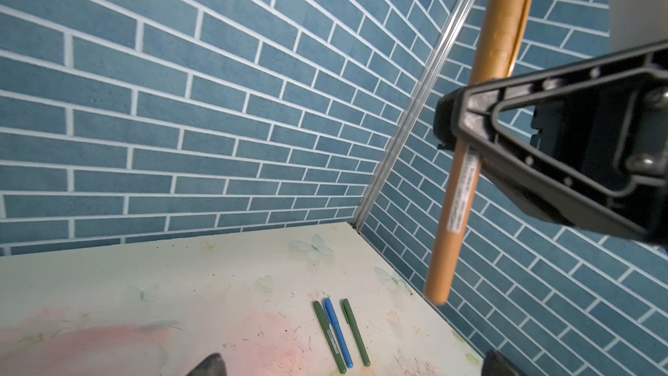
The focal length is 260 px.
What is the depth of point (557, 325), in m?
0.594
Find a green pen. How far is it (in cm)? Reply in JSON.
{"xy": [344, 302], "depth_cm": 56.4}
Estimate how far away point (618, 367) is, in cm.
53.0
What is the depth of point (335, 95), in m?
0.583
